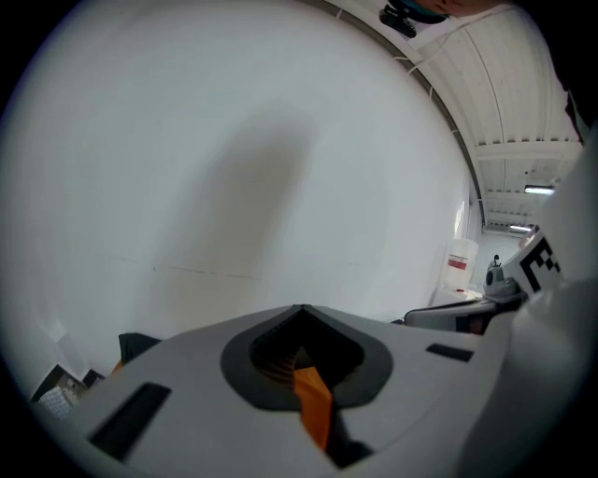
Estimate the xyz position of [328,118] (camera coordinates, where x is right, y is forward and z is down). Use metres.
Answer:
(0.102, 0.393, -0.420)

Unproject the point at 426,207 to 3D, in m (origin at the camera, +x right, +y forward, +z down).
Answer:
(0.799, 0.695, -0.199)

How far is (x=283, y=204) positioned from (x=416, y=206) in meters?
0.744

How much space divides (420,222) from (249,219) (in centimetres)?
89.4

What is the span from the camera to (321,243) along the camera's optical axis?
44.2 cm

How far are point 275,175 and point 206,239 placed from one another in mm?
247

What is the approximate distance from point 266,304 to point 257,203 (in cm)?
29.4

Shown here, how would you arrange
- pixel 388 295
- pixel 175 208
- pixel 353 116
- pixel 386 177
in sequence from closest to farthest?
pixel 175 208 → pixel 353 116 → pixel 386 177 → pixel 388 295

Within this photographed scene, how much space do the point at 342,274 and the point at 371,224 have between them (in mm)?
228

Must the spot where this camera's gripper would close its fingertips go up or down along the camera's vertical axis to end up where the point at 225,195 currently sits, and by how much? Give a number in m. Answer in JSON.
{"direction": "up", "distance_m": 0.164}

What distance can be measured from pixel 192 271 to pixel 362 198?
0.586m

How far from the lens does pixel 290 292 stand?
42.0 cm

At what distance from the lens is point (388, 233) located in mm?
561

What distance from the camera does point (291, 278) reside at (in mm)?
417

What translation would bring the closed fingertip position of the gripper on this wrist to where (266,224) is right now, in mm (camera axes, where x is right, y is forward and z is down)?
(-95, 263, -94)

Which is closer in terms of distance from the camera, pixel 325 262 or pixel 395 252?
pixel 325 262

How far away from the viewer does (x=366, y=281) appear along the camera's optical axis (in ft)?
1.781

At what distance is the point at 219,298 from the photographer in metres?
0.344

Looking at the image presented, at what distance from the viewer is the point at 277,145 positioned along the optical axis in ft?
1.153

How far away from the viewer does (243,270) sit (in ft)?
1.191

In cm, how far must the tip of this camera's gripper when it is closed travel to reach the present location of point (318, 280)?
35.6

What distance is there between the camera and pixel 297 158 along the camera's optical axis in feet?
1.243

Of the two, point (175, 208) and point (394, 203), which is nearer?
point (175, 208)

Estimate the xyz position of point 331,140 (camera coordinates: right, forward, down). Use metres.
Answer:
(0.108, 0.409, -0.332)

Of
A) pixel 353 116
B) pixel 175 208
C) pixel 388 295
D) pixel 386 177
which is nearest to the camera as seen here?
pixel 175 208

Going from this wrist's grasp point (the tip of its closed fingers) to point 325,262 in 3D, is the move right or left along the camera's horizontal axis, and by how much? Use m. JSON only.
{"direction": "right", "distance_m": 0.080}

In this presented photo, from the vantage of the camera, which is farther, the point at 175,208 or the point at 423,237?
the point at 423,237
